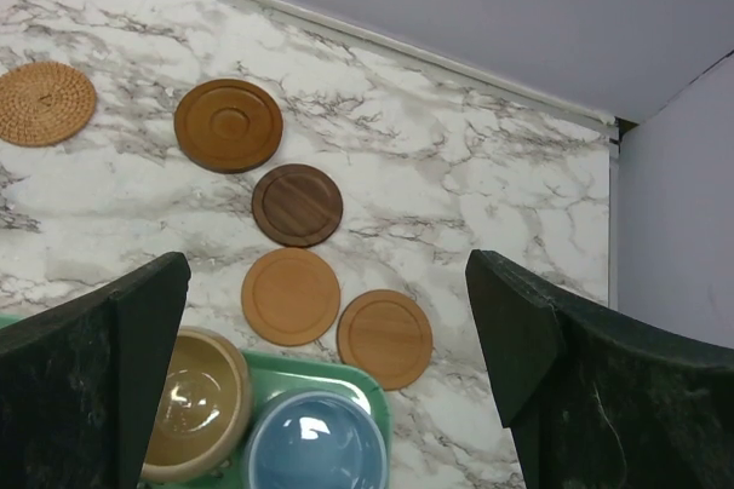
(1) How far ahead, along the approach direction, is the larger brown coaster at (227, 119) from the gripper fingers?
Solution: 30.2 cm
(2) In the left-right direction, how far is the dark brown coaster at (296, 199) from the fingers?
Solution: 4.2 cm to the left
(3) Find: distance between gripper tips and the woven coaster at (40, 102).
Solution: 44.6 cm
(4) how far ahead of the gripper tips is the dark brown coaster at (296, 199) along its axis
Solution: 22.3 cm
